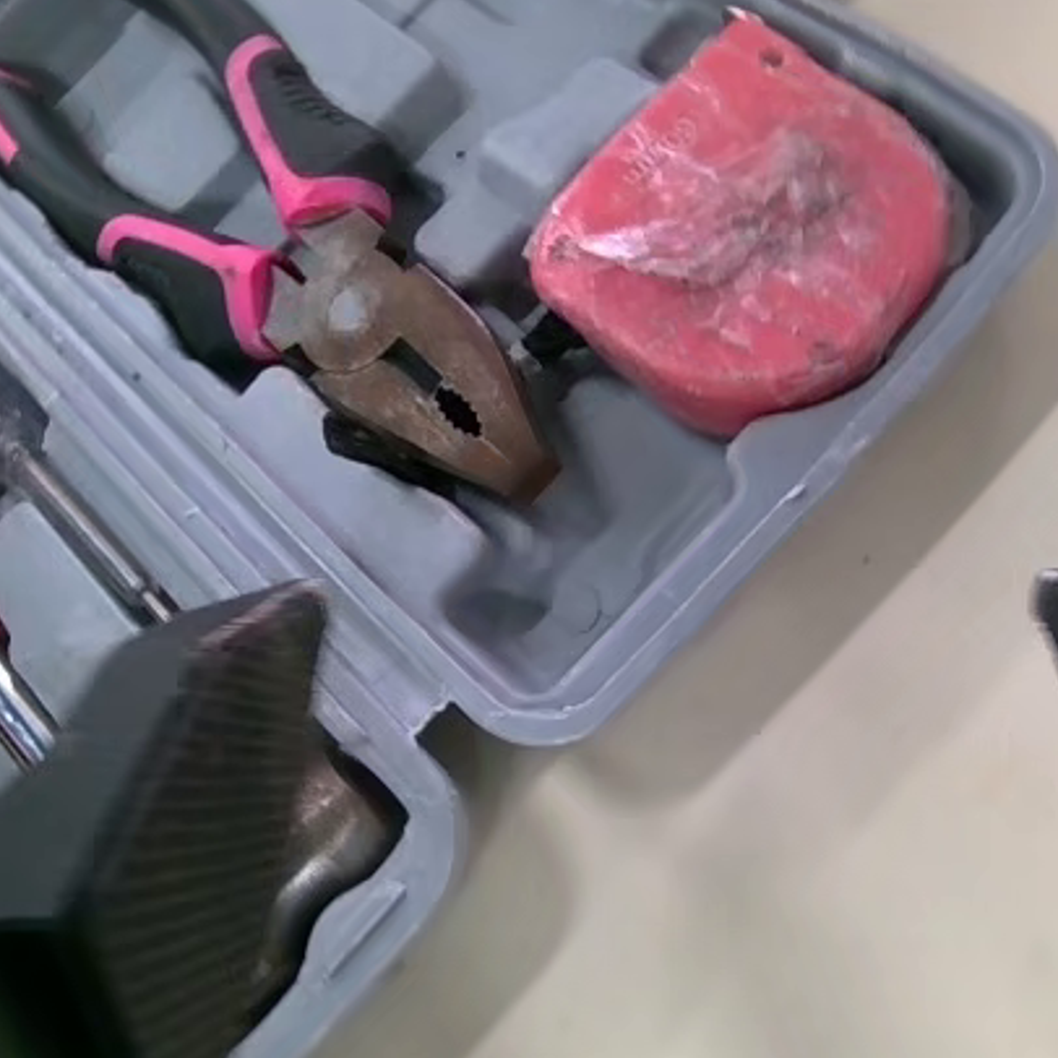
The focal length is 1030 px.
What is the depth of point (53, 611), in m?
0.172
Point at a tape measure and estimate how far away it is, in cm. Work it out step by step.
Pixel: (743, 238)
Edges: (629, 377), (878, 100)
Span in the image = √((878 − 629)² + (377 − 100)²) = 372 px
True span ≈ 5.4 cm
Depth = focal length × true span ÷ span in the image = 1030 × 5.4 ÷ 372 = 15.0 cm
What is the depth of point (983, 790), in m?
0.135
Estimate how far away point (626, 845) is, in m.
0.145
